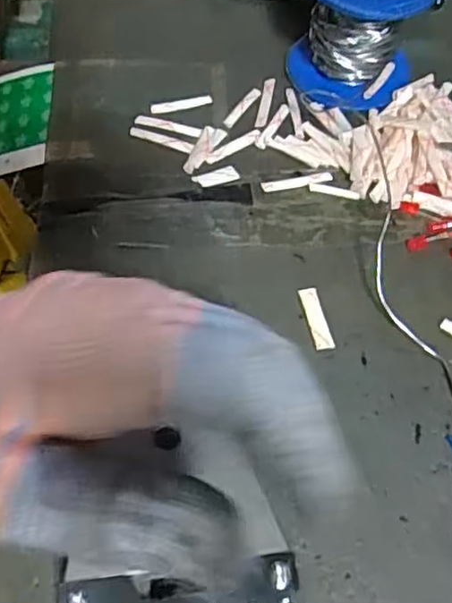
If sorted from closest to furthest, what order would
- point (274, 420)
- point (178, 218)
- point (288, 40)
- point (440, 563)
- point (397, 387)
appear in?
point (274, 420) → point (440, 563) → point (397, 387) → point (178, 218) → point (288, 40)

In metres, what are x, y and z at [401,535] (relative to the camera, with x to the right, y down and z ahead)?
(0.060, 0.080, 0.233)

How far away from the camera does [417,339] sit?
0.883ft

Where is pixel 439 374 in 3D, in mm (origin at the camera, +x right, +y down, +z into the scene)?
(84, 28, 262)

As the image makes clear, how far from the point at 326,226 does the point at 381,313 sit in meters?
0.049

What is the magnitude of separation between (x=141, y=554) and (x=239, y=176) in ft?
0.656

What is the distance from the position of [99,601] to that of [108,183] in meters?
0.176

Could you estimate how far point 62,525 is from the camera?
0.490 ft

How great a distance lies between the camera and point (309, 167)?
0.313m

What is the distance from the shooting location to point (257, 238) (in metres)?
0.289

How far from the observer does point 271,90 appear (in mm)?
338

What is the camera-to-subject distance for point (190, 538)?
145 millimetres

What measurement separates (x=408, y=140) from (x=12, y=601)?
253 millimetres

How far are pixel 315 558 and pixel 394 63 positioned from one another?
0.811 feet

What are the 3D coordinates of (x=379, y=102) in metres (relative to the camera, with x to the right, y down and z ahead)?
(0.080, -0.104, 0.334)

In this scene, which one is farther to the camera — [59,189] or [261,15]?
[261,15]

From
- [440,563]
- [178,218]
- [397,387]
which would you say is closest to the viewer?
[440,563]

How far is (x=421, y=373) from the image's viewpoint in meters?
0.262

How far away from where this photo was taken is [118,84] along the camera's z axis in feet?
1.102

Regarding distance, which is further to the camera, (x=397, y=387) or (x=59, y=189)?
(x=59, y=189)

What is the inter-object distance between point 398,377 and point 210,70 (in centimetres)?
18.5

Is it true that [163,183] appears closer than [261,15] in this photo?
Yes

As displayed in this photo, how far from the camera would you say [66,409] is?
15.2 cm
